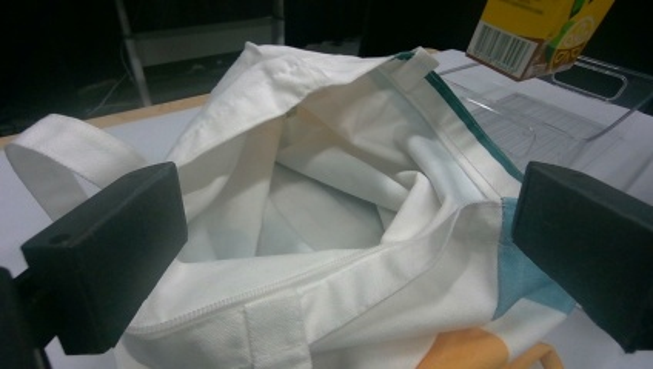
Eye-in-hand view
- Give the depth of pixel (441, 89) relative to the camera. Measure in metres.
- 0.29 metres
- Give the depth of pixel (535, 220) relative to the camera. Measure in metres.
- 0.08 metres
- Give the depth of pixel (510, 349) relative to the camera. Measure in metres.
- 0.15 metres
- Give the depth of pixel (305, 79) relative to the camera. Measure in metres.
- 0.21 metres
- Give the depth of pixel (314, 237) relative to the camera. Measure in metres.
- 0.27 metres
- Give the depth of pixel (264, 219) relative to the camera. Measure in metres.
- 0.25 metres
